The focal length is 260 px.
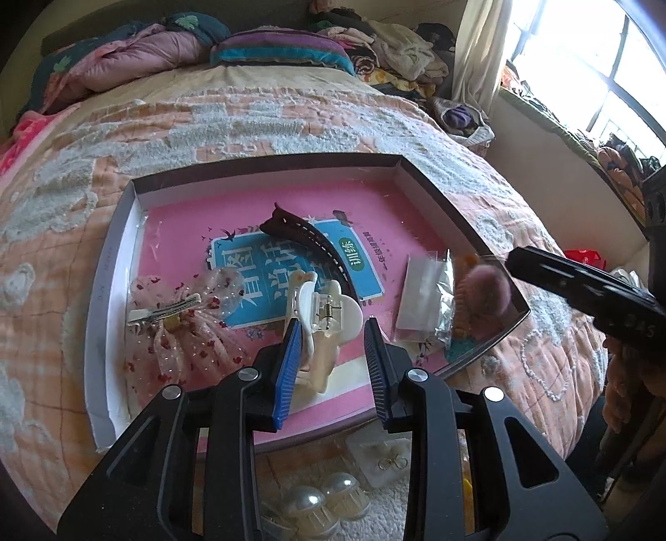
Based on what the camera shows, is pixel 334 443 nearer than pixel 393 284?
Yes

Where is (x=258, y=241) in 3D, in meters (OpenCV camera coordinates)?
(-0.061, -0.020, 0.204)

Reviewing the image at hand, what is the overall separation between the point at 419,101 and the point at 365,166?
1487 millimetres

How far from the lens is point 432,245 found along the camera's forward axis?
0.785 feet

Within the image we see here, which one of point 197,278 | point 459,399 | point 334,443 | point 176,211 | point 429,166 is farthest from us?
point 429,166

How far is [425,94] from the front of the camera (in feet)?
4.49

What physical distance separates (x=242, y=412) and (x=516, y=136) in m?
1.86

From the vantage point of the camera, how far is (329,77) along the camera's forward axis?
2.354 ft

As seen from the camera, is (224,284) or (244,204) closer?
(224,284)

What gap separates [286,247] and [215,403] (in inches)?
5.89

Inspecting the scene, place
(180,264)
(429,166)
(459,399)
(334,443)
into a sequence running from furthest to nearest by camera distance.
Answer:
(429,166) → (180,264) → (334,443) → (459,399)

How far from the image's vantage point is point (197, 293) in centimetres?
13.5

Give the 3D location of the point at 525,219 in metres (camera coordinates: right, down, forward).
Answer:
(0.325, -0.078, 0.337)

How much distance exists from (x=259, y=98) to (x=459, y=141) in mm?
1164

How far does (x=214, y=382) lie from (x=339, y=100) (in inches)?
23.78

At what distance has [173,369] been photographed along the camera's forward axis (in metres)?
0.10

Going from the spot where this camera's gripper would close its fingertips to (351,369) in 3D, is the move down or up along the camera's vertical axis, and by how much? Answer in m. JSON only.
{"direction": "down", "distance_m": 0.031}

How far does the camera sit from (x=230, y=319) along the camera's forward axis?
0.15m

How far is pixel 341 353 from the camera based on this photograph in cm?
15.8

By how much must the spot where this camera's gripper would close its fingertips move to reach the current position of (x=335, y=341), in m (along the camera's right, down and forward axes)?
(0.002, 0.003, -0.007)

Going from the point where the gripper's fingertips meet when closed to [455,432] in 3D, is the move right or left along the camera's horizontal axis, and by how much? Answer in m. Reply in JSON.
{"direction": "right", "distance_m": 0.033}

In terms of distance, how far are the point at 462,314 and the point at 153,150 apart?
0.41 m

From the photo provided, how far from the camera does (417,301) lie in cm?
18.0

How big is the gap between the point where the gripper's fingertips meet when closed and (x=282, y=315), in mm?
48

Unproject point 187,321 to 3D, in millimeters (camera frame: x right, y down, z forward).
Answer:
(-78, 30, 120)

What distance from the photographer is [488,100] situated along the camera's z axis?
3.961 ft

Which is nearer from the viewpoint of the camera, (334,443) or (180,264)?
(334,443)
